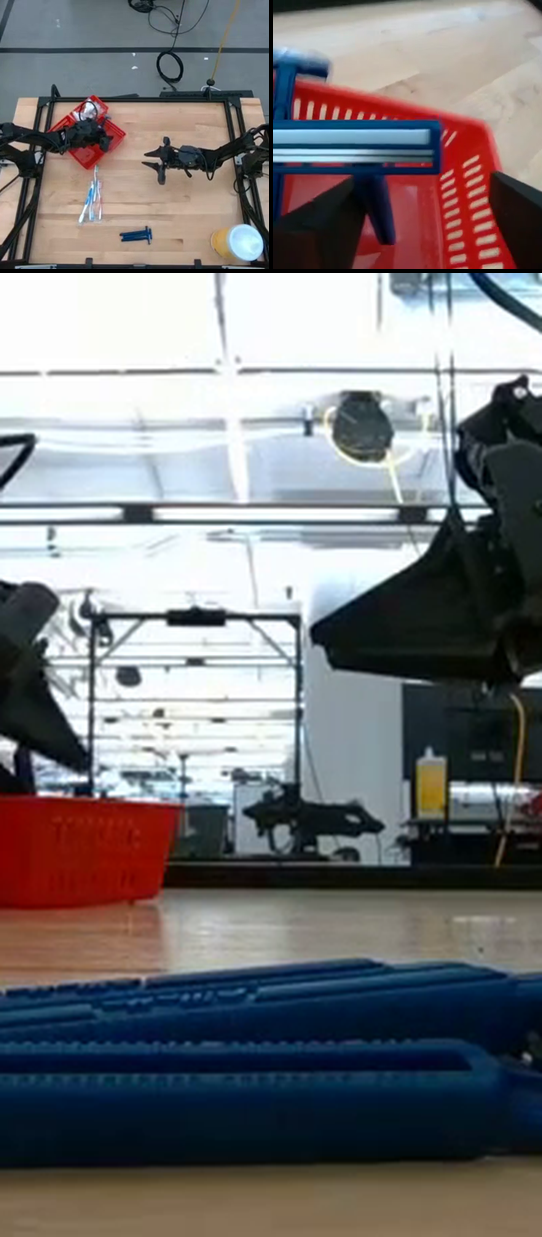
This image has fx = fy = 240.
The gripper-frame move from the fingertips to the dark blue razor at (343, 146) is 2.9 centimeters left, 2.7 centimeters up and 2.7 centimeters back.
